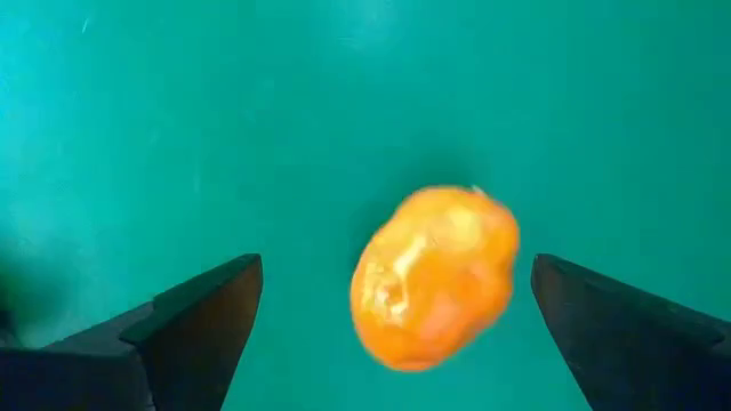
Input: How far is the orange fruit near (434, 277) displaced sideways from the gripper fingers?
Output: Right by 1.8 cm.
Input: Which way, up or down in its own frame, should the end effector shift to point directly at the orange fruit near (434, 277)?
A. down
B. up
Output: A
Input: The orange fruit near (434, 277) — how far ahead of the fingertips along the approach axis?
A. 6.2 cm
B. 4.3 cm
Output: B
